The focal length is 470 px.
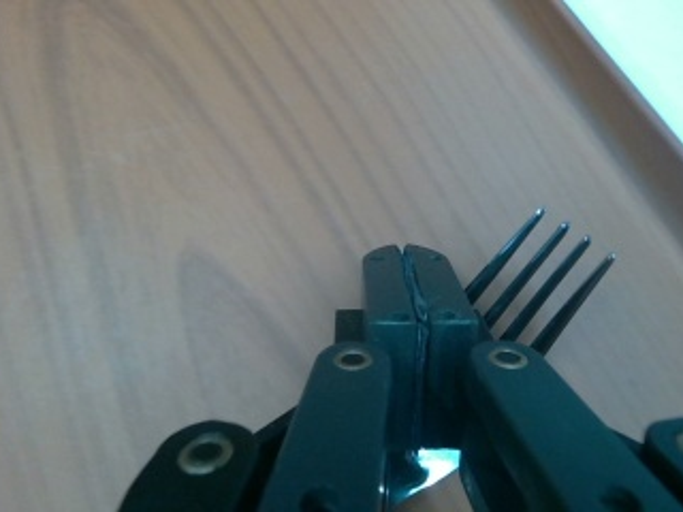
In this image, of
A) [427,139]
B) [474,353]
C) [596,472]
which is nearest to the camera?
[596,472]

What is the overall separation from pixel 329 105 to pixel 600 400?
104mm

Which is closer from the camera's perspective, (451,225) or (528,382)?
(528,382)

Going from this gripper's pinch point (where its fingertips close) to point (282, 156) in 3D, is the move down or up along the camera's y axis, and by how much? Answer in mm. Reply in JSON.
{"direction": "up", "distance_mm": 34}

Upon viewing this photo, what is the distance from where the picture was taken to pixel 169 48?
14.2cm

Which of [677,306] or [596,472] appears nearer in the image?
[596,472]

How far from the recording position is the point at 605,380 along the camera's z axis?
0.11m

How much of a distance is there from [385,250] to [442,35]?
7.1 cm

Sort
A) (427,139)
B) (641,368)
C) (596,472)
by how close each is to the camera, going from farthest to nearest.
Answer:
1. (427,139)
2. (641,368)
3. (596,472)

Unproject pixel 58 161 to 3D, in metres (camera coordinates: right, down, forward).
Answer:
(-0.079, -0.027, 0.133)

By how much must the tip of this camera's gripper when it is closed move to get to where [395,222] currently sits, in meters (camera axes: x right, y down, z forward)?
(0.001, -0.015, 0.010)

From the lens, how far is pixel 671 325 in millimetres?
110

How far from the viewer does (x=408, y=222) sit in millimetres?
122

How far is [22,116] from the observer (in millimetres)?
137

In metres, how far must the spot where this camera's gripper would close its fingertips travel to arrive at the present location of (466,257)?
0.02

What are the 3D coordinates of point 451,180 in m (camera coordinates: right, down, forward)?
(0.030, -0.021, 0.124)

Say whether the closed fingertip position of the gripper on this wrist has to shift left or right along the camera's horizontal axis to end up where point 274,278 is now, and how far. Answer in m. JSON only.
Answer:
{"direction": "left", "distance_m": 0.030}

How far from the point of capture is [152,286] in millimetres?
121

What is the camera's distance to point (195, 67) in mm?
139

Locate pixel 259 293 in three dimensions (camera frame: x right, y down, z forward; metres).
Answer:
(-0.021, 0.009, 0.119)

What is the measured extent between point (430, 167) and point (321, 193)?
0.03 metres

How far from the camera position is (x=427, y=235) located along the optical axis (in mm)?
121

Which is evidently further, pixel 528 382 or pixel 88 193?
pixel 88 193

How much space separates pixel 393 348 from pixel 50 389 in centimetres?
9.0

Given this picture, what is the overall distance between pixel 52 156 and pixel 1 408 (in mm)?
67

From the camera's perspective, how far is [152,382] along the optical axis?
0.11 metres
